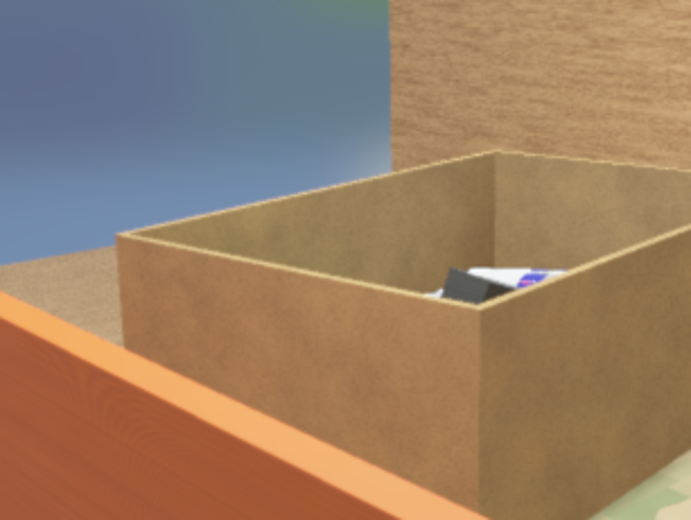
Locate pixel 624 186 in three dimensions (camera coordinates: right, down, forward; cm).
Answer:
(32.5, -8.5, 138.7)

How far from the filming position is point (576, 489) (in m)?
0.96

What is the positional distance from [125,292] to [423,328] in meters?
0.34

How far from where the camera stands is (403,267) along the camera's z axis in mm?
1388

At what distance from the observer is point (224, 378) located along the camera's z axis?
39.79 inches

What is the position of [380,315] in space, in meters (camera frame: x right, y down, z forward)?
(0.026, 0.041, 0.877)

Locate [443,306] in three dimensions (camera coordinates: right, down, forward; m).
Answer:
(0.069, 0.033, 0.835)

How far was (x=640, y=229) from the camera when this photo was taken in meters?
1.38

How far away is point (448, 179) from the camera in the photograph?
4.690ft

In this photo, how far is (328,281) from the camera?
0.91m

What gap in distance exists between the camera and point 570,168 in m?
1.43

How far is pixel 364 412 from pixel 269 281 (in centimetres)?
13.2

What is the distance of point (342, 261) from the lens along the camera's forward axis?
130.3 centimetres

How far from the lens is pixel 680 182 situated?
4.392ft
